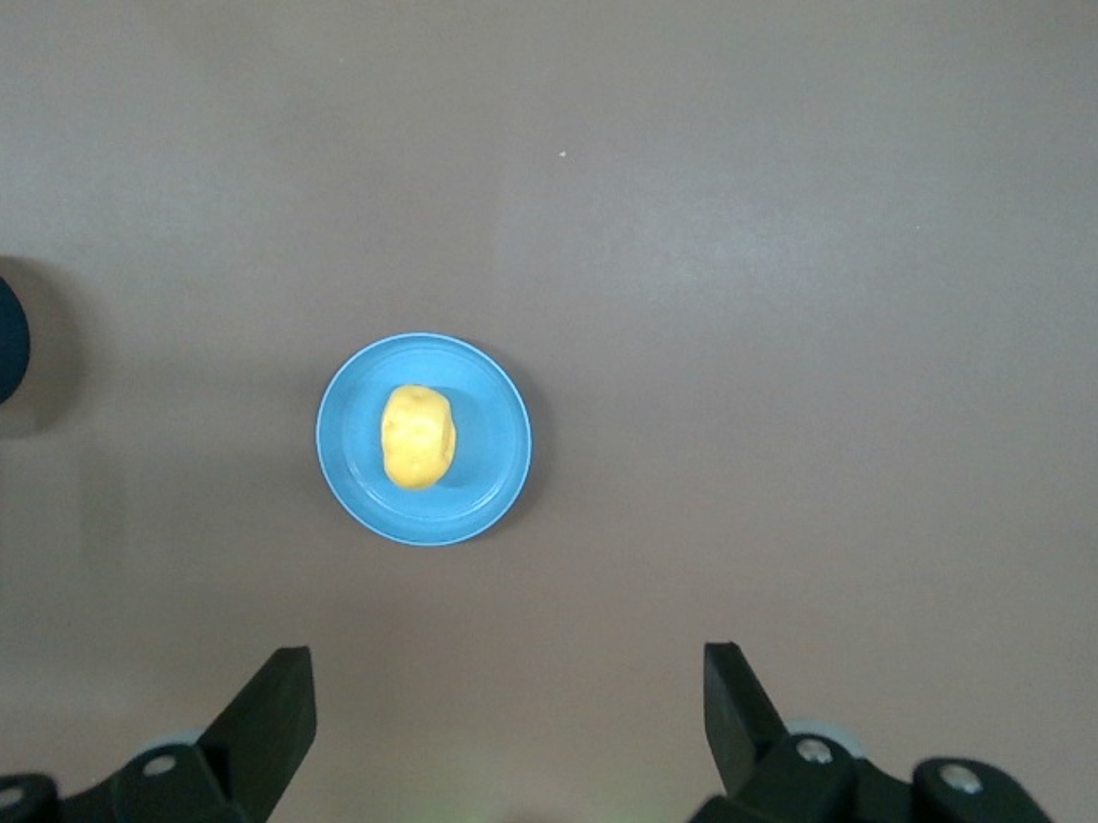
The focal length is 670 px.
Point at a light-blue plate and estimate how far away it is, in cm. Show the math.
Location: (477, 489)
Edges: (318, 438), (530, 438)
Apparent size = 530 - 318 = 212 px
Physical size ≈ 19.9 cm
Depth = focal length * physical size / apparent size = 670 * 19.9 / 212 = 62.9 cm
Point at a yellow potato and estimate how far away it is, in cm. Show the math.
Location: (417, 420)
Edges: (418, 386), (418, 489)
Apparent size = 489 - 386 = 103 px
Physical size ≈ 9.0 cm
Depth = focal length * physical size / apparent size = 670 * 9.0 / 103 = 58.5 cm
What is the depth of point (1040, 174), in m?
0.555
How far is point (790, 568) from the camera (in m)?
0.626
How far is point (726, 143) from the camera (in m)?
0.566
